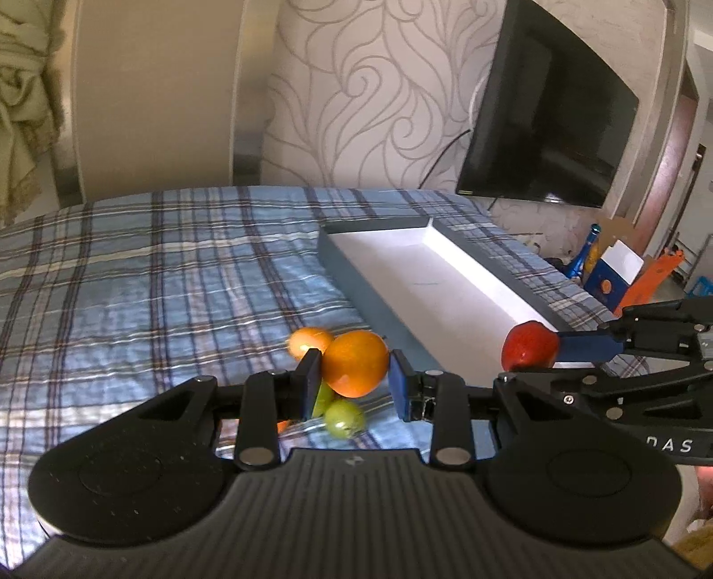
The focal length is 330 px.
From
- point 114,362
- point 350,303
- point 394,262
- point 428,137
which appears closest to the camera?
point 114,362

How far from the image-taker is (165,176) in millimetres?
494

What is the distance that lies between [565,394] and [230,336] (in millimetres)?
257

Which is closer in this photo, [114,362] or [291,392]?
[291,392]

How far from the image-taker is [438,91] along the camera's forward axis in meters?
0.662

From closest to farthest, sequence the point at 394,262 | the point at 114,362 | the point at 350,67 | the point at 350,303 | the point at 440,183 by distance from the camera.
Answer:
the point at 114,362 < the point at 350,303 < the point at 394,262 < the point at 350,67 < the point at 440,183

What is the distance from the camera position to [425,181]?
806 millimetres

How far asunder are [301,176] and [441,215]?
0.981ft

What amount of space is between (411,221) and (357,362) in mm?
341

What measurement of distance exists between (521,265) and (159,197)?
0.555m

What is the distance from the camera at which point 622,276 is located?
42.84 inches

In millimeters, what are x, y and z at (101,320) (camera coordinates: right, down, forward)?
(-246, 39, 253)

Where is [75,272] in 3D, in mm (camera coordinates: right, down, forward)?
(-333, -9, 292)

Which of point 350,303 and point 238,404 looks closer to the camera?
point 238,404

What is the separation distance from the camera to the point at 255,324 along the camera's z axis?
0.968 feet

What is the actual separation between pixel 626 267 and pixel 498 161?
2.913ft

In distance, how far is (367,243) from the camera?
0.426 m

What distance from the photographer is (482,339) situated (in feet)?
1.058

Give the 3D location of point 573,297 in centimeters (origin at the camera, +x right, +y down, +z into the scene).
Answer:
(33.8, 2.6, 43.6)

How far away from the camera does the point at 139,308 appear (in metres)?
0.278

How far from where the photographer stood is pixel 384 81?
23.76 inches

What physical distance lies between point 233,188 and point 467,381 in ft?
1.322
